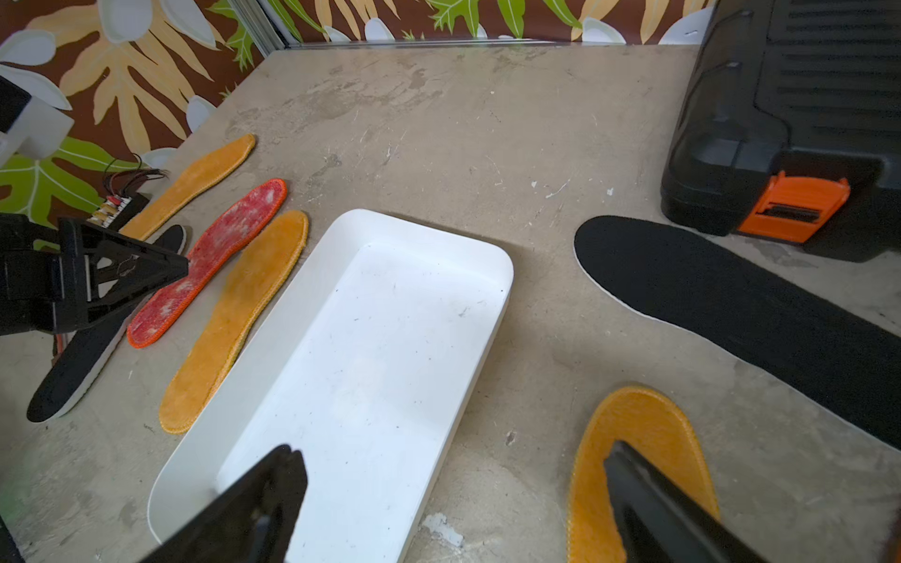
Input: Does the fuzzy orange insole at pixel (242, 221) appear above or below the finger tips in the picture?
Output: above
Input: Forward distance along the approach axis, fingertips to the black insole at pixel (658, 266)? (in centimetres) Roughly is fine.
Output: 16 centimetres
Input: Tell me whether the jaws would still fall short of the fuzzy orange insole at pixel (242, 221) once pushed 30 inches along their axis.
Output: no
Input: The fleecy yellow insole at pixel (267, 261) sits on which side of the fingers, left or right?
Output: left
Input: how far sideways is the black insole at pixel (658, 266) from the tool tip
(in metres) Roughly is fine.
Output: 0.16 metres right
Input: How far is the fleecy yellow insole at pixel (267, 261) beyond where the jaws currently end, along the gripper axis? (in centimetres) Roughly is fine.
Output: 26 centimetres
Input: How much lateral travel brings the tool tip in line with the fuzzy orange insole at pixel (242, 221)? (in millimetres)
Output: 265 millimetres left
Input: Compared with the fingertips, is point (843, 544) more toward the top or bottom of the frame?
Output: bottom
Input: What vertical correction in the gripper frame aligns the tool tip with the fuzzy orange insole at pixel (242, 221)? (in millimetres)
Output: 29 millimetres down
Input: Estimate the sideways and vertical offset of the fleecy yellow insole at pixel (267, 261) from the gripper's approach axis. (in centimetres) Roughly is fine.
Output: 21 centimetres left, 5 centimetres down
